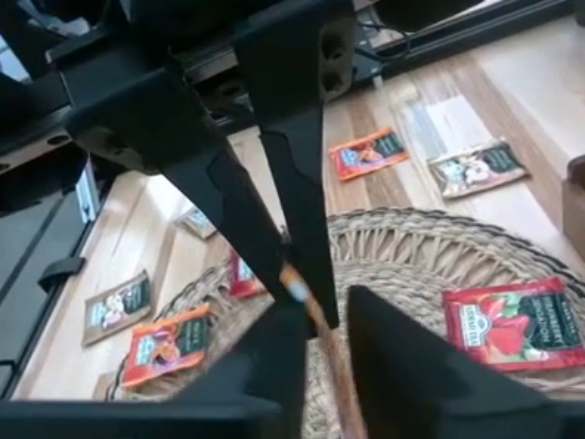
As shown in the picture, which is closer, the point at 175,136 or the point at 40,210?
the point at 175,136

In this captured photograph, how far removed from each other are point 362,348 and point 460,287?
28.3 centimetres

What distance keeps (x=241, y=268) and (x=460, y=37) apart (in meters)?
0.424

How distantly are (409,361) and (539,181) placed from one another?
389 mm

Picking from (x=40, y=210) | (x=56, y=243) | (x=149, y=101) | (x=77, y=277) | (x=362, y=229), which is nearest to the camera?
(x=149, y=101)

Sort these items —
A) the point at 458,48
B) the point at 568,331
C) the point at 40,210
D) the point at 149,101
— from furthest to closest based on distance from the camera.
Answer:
the point at 40,210 → the point at 458,48 → the point at 568,331 → the point at 149,101

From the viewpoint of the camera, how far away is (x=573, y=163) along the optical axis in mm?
319

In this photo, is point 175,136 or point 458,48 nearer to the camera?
point 175,136

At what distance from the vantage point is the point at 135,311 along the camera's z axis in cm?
46.3

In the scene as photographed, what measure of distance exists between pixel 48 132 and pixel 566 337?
0.294 meters

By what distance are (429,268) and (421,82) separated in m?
0.321

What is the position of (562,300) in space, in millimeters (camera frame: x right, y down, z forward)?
(170, 51, 306)

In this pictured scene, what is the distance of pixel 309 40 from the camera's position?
11.1 cm

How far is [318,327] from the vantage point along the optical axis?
0.122 meters

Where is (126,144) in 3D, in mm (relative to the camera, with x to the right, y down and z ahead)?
(-43, -19, 122)

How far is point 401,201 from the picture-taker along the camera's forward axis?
1.476 ft

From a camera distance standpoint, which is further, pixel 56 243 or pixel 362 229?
pixel 56 243

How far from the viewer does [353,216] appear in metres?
0.452

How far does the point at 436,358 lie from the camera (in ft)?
0.232

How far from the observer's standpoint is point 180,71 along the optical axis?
128 mm

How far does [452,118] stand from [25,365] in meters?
0.505

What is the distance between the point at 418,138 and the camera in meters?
0.516

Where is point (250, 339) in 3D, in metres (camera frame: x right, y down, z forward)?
(-0.007, 0.019, 0.077)
